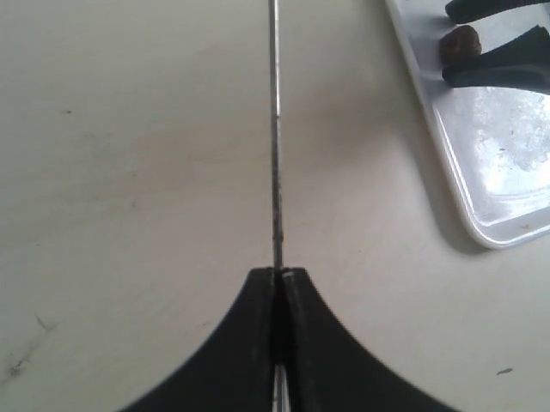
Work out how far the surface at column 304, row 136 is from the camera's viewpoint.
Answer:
273 millimetres.
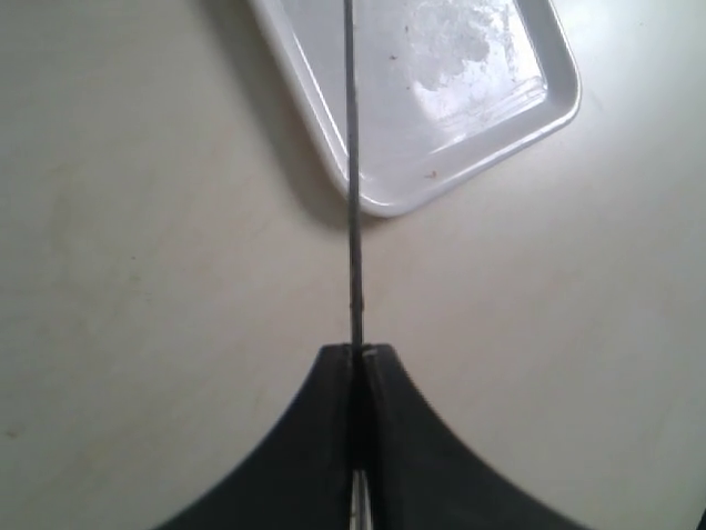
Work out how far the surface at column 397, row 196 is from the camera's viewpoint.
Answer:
246 millimetres.
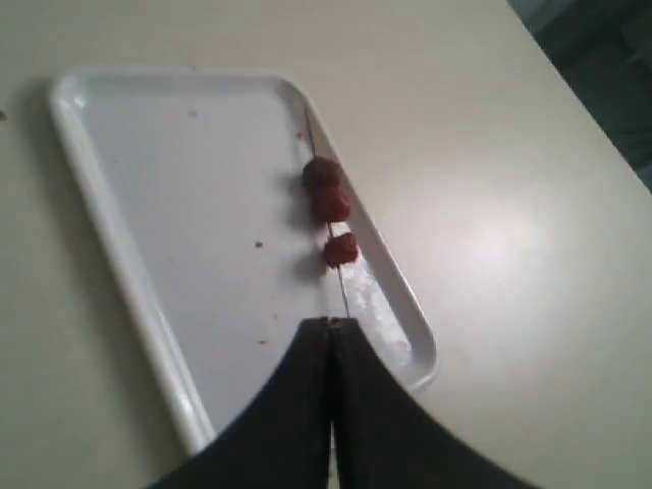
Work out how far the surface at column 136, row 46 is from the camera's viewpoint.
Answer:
360 millimetres.
